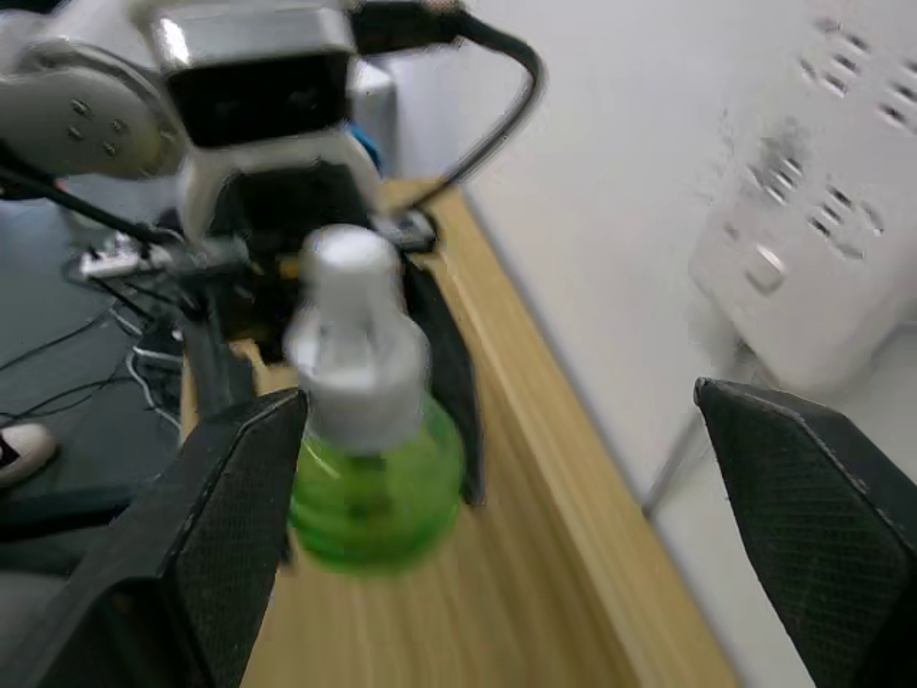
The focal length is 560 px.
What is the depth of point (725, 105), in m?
0.27
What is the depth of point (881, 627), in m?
0.06
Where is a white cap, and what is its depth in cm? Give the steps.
Position in the image: (358, 351)
Edges: (288, 358), (411, 322)
Span in pixels = sqrt((411 - 288)**2 + (358 - 322)**2) = 128 px
Real span ~ 2.6 cm
Distance = focal length * real span / span in pixels = 560 * 2.6 / 128 = 11.4 cm
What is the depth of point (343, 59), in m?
0.13
